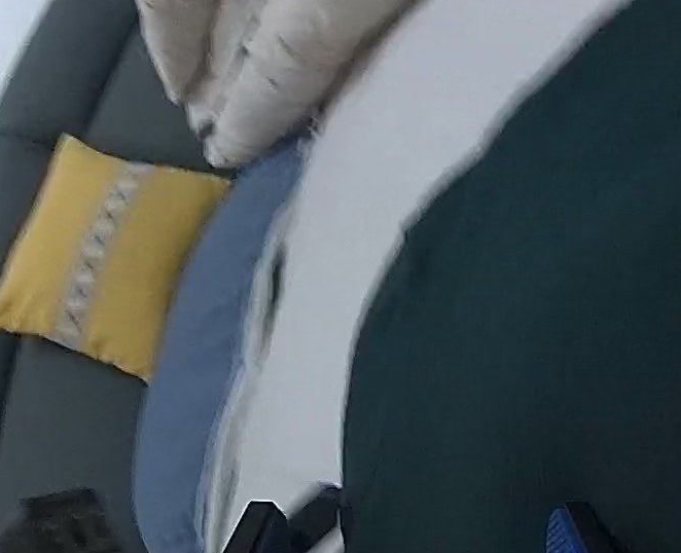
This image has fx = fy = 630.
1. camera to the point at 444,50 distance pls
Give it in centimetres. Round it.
43 cm
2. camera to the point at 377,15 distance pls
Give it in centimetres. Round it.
60 cm
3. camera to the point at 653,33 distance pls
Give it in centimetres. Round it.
17 cm
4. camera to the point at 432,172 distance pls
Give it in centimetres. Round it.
39 cm
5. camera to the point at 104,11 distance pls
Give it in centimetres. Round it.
138 cm
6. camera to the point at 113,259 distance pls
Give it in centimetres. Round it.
110 cm
